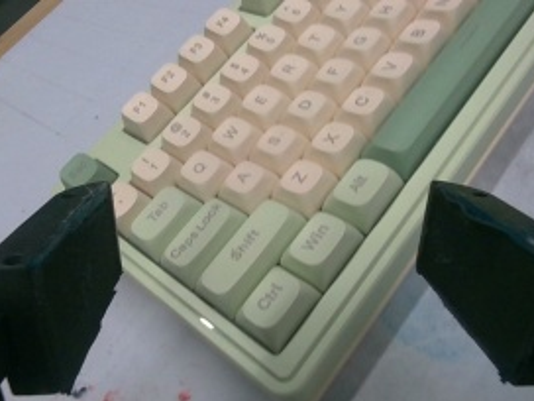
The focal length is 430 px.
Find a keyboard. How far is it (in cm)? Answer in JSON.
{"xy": [326, 103], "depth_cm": 15.9}
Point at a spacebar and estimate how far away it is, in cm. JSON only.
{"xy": [419, 120], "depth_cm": 14.3}
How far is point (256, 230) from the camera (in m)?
0.141
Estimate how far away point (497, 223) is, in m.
0.079
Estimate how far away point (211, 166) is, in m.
0.161
